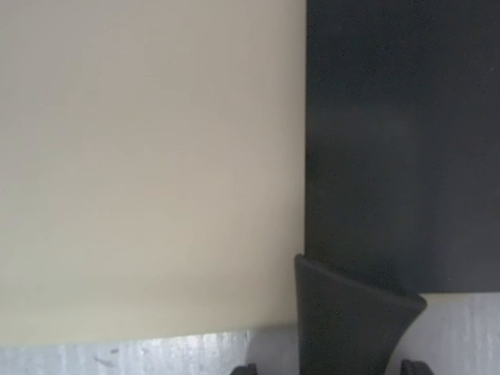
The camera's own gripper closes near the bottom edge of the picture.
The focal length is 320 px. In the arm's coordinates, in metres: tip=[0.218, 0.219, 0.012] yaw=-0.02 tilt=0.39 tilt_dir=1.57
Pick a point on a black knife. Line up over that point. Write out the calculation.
Black knife: pixel (430, 91)
Where the gripper would land: (304, 370)
Error right in the picture ≈ 0.034 m
Error up in the picture ≈ 0.075 m
Picture right, in the arm's axes = (cos(yaw), sin(yaw)) = (cos(-0.02), sin(-0.02)) = (1.000, -0.020)
Picture up, in the arm's axes = (-sin(yaw), cos(yaw)) = (0.020, 1.000)
Move = error right · picture right + error up · picture up = 0.034 · (1.000, -0.020) + 0.075 · (0.020, 1.000) = (0.036, 0.074) m
Target = tip + move = (0.218, 0.219) + (0.036, 0.074) = (0.254, 0.293) m
Length of the move = √(0.036² + 0.074²) = 0.082 m
Lined up already (within 0.02 m)? 0.082 ≥ 0.02, so no
